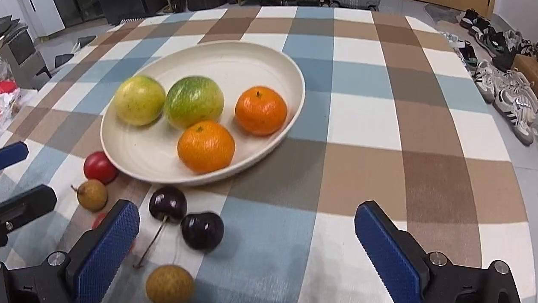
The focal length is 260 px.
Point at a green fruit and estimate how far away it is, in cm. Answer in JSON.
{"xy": [195, 98], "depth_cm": 23.0}
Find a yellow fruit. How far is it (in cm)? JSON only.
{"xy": [169, 287], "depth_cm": 13.8}
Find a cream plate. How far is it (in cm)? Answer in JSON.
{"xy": [145, 154], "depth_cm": 25.6}
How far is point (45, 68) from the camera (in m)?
1.606
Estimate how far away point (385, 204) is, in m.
0.183
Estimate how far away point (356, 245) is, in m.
0.166
